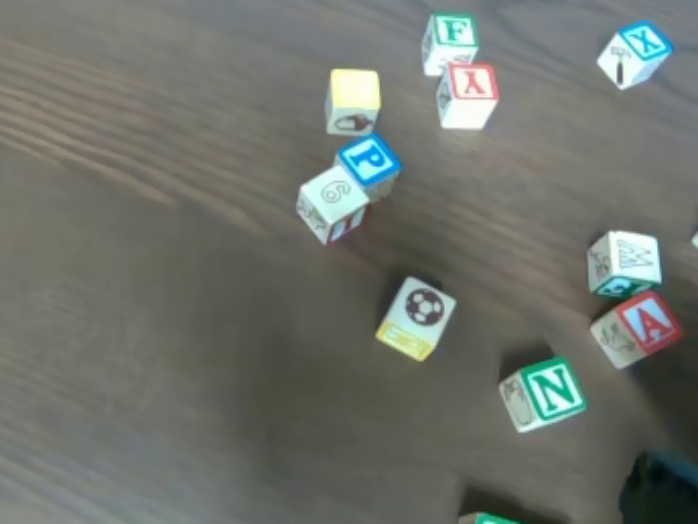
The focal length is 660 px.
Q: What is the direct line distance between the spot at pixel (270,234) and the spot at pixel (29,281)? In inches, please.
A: 5.6 inches.
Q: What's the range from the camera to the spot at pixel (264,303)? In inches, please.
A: 15.0 inches.
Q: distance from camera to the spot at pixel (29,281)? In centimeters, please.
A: 36.2 centimeters.
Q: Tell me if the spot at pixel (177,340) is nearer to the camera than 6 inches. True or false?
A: False.
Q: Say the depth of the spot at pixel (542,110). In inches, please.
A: 18.7 inches.
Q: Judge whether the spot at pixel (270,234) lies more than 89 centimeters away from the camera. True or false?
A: False.
